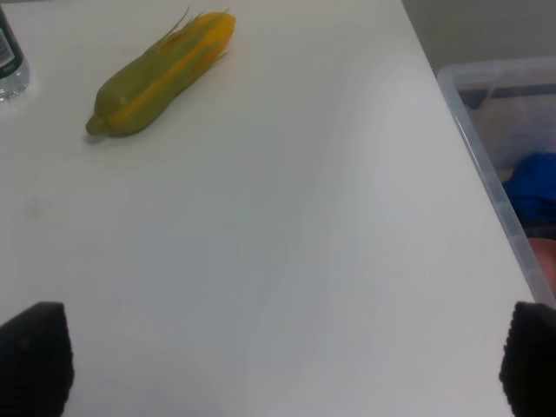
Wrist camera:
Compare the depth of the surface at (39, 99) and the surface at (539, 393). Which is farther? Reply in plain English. Between the surface at (39, 99) and the surface at (539, 393), the greater distance from the camera belongs to the surface at (39, 99).
